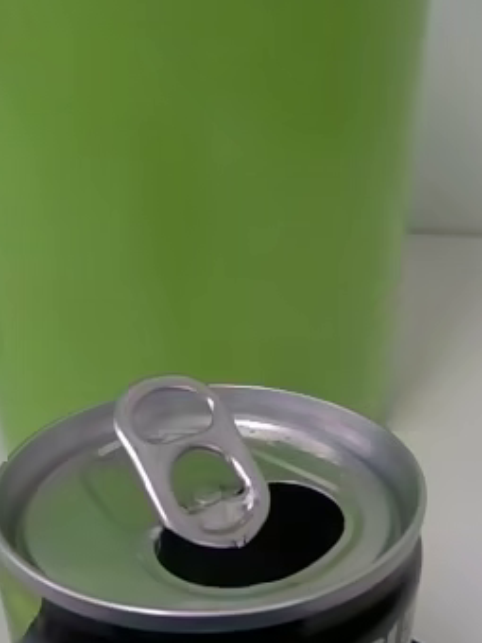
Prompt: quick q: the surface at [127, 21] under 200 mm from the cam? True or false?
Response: true

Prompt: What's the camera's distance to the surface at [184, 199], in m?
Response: approximately 0.178 m

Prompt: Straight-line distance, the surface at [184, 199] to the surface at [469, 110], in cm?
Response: approximately 25.3 cm

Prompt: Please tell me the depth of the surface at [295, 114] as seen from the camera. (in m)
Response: approximately 0.177 m

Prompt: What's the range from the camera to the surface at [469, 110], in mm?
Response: approximately 384 mm

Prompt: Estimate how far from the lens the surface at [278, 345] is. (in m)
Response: approximately 0.206 m

